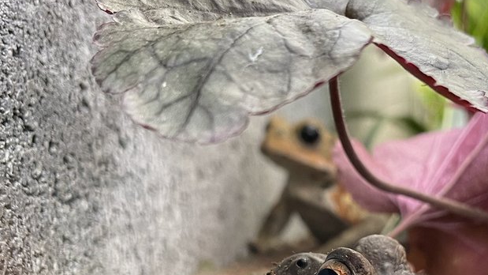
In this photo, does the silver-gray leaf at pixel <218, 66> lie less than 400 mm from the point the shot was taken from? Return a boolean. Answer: True
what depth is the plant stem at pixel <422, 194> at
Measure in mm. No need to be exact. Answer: 262
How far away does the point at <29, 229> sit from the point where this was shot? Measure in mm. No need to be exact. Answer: 233
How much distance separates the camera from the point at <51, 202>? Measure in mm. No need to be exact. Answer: 244
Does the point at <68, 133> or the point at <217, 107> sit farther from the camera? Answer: point at <68, 133>
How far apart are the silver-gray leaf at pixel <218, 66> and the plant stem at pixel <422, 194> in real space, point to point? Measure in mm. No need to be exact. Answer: 97
